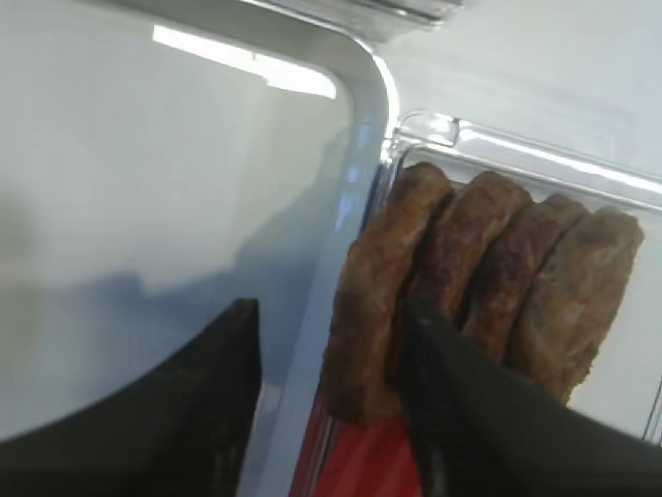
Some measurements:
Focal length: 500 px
1. Does the brown patty near (509, 268) lie left or right of the jaws?
right
2. Approach-axis distance from fingertips to the brown patty near (509, 268), please. In millimeters, please. Just the number.
45
